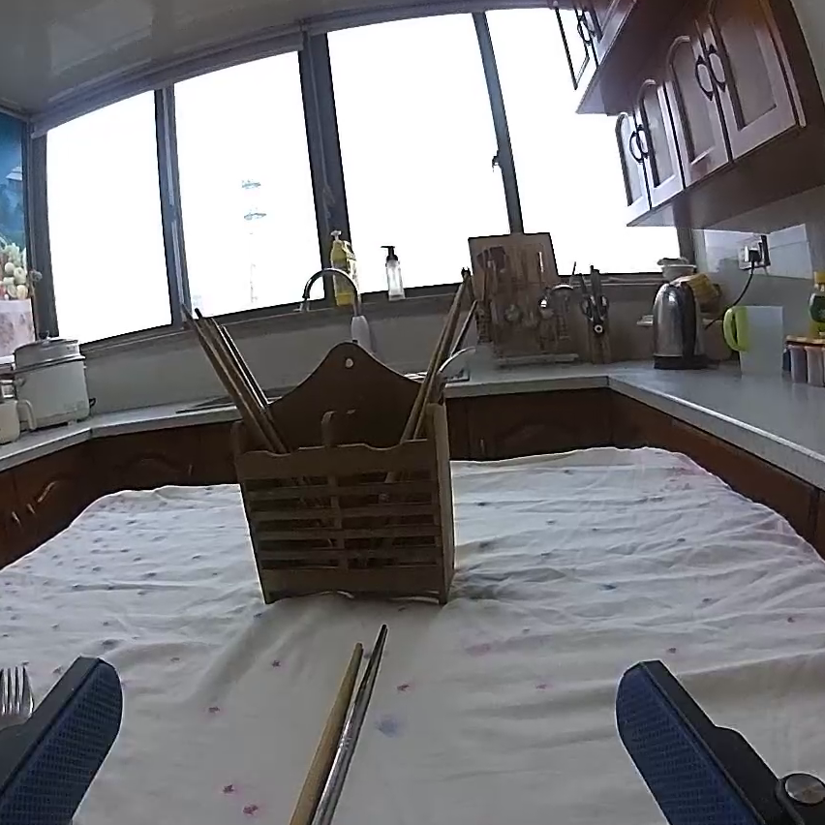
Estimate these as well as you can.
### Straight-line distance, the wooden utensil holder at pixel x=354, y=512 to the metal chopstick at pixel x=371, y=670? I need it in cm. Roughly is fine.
Approx. 11 cm

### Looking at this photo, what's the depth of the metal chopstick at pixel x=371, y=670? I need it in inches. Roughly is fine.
Approx. 13 in

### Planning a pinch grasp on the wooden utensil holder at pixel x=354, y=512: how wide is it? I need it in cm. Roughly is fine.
Approx. 14 cm

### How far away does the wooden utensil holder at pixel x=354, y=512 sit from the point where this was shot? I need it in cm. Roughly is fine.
Approx. 39 cm

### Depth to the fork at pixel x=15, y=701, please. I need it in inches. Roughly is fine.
Approx. 12 in

